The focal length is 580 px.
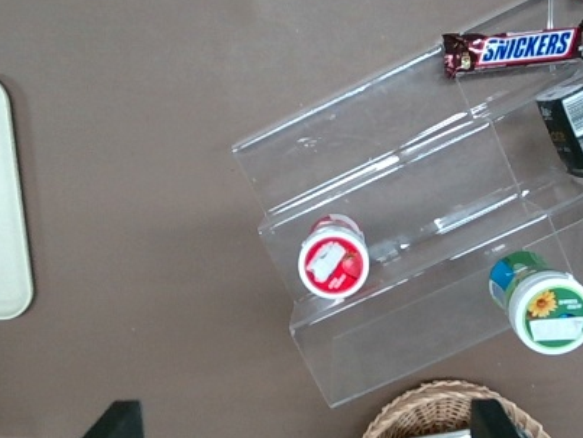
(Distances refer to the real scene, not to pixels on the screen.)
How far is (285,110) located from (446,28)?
17.4 centimetres

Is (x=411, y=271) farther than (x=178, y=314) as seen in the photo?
No

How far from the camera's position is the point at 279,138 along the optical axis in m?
0.57

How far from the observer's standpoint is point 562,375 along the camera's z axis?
588 mm

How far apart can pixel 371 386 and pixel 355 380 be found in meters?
0.01

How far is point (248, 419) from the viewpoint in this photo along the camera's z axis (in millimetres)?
635

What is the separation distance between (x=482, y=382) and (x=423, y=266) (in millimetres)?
153

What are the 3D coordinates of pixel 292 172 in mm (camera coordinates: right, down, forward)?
(2, -46, 578)

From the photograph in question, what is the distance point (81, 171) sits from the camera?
23.77 inches

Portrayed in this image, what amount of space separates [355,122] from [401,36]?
0.306ft

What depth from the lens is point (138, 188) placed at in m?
0.60

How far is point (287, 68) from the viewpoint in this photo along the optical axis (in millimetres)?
561

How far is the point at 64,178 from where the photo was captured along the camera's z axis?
1.993ft

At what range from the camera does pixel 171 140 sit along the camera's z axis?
0.59m

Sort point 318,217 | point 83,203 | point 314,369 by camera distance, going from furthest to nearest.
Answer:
point 83,203, point 318,217, point 314,369

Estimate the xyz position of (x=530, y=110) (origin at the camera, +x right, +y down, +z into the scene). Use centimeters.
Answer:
(23.4, -10.7, 54.2)

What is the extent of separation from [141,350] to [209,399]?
0.294ft

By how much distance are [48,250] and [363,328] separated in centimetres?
33.4

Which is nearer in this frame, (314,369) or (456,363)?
(314,369)

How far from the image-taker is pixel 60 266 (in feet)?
2.05

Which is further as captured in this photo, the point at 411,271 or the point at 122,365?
the point at 122,365

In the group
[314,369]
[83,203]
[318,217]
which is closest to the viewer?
[314,369]

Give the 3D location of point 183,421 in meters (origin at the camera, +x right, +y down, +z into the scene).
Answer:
(-0.116, 0.220, 0.644)
